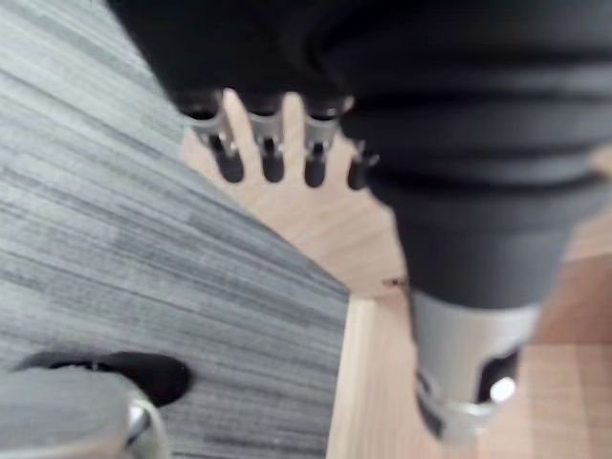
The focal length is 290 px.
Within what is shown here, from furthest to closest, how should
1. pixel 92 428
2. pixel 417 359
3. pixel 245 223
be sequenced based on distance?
pixel 245 223, pixel 92 428, pixel 417 359

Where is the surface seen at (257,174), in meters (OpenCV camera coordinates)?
(-0.075, -0.082, 0.387)

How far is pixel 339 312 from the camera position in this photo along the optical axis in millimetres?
588

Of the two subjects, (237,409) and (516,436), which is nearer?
(237,409)

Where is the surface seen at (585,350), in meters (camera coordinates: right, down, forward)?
(0.484, 0.205, 0.506)

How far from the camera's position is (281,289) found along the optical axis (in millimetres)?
530

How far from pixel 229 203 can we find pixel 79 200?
0.21 meters

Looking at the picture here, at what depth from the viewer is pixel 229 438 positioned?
1.373 feet

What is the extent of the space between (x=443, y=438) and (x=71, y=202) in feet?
1.61

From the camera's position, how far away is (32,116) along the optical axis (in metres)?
0.39

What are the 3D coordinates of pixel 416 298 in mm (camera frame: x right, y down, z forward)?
(22, 13, 61)

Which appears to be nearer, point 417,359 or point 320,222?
point 417,359

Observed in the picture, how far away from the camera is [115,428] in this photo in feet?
0.60

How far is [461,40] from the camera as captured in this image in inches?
1.45

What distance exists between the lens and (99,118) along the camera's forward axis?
43.8cm

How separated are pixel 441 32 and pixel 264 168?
0.14 metres

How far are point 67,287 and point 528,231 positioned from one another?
0.48 m

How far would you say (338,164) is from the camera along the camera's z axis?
12.35 inches

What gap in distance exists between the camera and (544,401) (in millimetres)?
528

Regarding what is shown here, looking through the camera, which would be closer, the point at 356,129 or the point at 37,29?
the point at 356,129

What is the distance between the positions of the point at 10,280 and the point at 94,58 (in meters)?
0.35

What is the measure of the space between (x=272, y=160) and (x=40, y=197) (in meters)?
0.40

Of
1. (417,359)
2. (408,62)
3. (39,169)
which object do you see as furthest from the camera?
(39,169)
